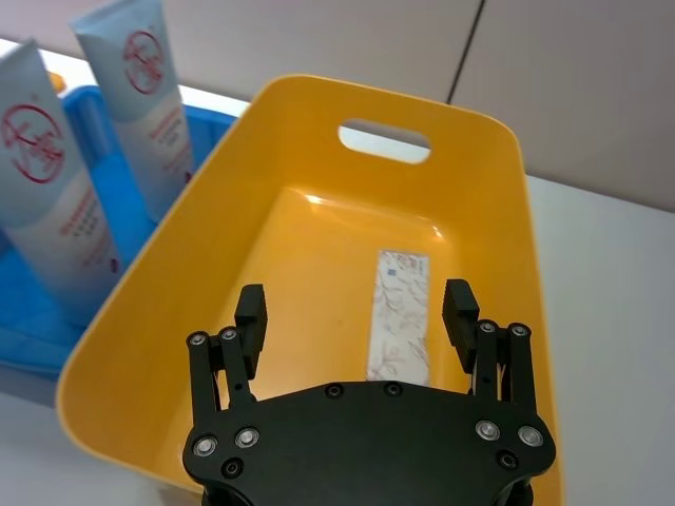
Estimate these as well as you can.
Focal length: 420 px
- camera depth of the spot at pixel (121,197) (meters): 0.375
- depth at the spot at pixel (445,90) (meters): 0.404
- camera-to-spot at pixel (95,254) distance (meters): 0.247
